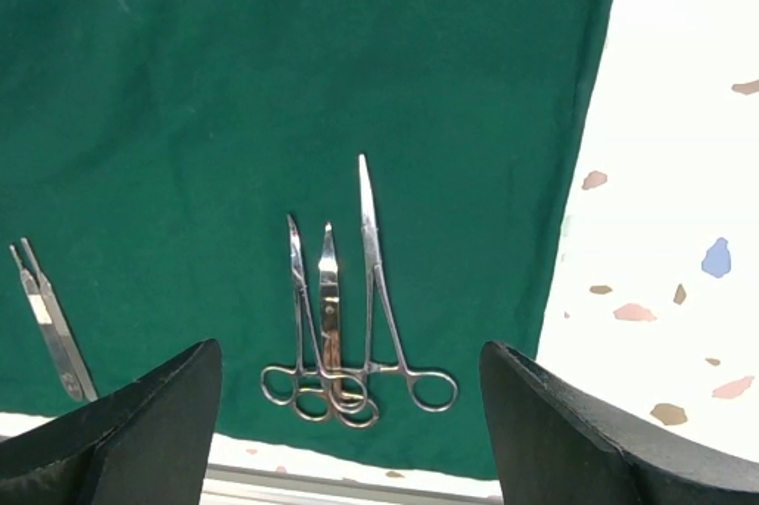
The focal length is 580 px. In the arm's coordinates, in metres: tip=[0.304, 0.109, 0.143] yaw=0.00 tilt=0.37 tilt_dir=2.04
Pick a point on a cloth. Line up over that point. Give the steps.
Cloth: at (123, 94)
Where the gripper would land: (403, 171)
Gap right in the picture ~ -0.127 m
Gap up in the picture ~ 0.029 m
Picture right, in the arm's axes = (cos(yaw), sin(yaw)) = (cos(0.00), sin(0.00)) = (1.000, 0.000)
Picture up, in the arm's axes = (-sin(yaw), cos(yaw)) = (0.000, 1.000)
Move = gap right * picture right + gap up * picture up = -0.127 * (1.000, 0.000) + 0.029 * (0.000, 1.000) = (-0.127, 0.029) m
New position = tip + move = (0.304, 0.109) + (-0.127, 0.029) = (0.177, 0.138) m
Length of the move = sqrt((-0.127)**2 + 0.029**2) = 0.130 m
Lined up to begin with (within 0.02 m)? 0.130 >= 0.02, so no
